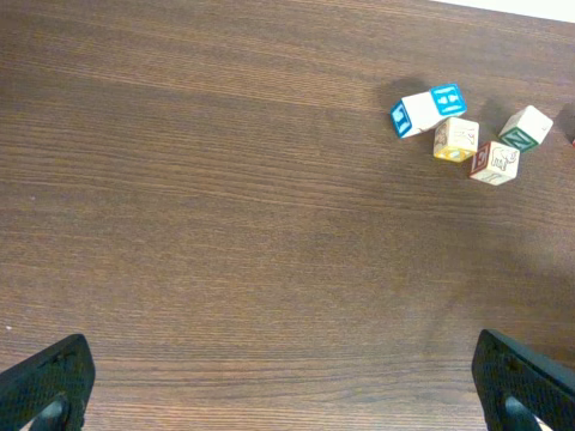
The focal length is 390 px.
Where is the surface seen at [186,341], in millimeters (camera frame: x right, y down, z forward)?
(-85, 106, 325)

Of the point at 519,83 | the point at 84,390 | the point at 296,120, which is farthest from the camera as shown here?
the point at 519,83

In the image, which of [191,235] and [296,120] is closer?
[191,235]

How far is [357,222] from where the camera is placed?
370 mm

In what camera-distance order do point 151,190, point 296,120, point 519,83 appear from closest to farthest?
1. point 151,190
2. point 296,120
3. point 519,83

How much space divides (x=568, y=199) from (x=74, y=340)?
47.4 centimetres

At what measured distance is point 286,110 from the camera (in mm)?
385

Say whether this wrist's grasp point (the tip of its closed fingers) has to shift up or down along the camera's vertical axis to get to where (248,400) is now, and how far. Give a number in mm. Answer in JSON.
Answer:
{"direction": "down", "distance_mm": 120}

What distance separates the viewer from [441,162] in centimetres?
39.7

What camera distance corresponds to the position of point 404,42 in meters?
0.423

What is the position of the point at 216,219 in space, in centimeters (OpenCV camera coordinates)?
(-6.4, 0.4, 35.1)

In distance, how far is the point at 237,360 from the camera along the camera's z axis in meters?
0.327

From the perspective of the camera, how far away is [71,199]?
33.8 centimetres

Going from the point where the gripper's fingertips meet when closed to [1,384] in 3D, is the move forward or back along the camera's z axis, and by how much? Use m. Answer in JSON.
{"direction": "back", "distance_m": 0.027}

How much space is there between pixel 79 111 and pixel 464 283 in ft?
1.296

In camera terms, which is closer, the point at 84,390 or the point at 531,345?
the point at 84,390

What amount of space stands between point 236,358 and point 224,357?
0.010 metres

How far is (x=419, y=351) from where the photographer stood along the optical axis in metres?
0.351

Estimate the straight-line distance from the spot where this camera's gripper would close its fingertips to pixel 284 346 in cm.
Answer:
25.3

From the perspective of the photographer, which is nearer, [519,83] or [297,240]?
[297,240]

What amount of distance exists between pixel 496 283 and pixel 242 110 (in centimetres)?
29.8

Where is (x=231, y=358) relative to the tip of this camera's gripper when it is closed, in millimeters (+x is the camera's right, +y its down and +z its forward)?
(-46, 87, 232)

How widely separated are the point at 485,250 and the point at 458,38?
239 millimetres

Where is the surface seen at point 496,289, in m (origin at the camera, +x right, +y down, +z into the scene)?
(0.202, 0.071, 0.374)

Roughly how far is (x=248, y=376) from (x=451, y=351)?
0.185 m

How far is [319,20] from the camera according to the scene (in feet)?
1.357

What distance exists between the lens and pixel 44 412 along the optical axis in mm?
82
